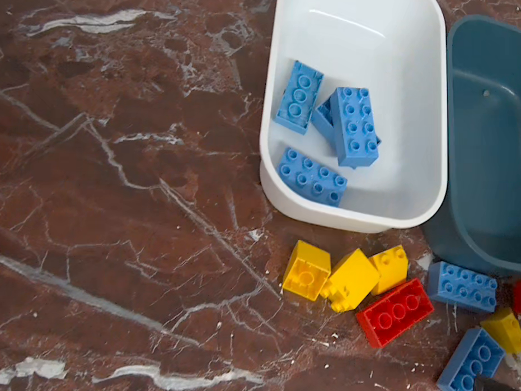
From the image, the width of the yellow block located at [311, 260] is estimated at 1.4 inches.
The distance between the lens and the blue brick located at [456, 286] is 14.1 inches.
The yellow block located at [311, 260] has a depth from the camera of 12.2 inches.
